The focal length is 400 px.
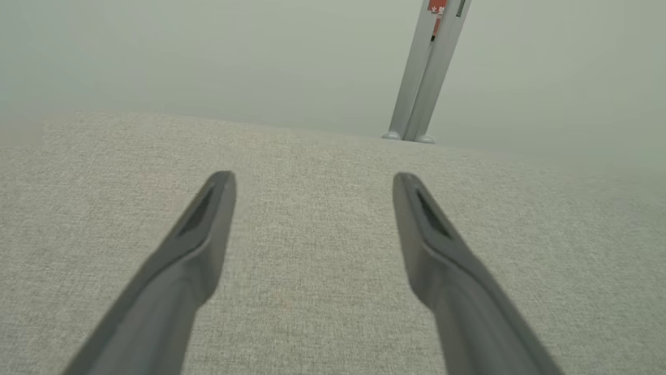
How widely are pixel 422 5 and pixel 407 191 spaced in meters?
0.643

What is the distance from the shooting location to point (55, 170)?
0.306 meters

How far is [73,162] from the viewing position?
319mm

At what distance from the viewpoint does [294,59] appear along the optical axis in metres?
0.686

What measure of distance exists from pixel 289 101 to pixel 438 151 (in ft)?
1.202

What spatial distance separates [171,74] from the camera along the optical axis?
68.5 centimetres

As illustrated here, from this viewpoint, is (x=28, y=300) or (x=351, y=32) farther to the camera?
(x=351, y=32)

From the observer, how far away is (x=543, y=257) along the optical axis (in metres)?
0.308

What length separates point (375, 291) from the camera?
9.95 inches

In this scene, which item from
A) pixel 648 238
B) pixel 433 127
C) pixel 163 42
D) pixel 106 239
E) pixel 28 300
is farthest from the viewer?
pixel 433 127

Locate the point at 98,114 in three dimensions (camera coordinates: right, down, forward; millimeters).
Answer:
(-251, -78, 406)

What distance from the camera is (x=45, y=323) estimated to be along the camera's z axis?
201 mm

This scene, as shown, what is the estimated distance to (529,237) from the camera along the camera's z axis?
326 millimetres

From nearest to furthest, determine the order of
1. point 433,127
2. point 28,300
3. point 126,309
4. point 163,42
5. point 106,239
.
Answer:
point 126,309 < point 28,300 < point 106,239 < point 163,42 < point 433,127

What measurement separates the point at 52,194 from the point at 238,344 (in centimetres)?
19.2

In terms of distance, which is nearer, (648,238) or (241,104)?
(648,238)

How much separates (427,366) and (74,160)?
31.1cm

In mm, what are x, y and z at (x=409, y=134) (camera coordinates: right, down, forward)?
(151, -106, 790)

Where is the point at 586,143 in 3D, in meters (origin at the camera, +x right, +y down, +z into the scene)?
(0.510, -0.090, 0.825)

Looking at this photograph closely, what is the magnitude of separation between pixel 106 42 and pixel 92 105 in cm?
12.9

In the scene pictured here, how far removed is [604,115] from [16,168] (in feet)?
3.057

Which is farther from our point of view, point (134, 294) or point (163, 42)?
point (163, 42)

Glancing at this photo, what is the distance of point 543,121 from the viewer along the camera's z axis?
2.593 ft
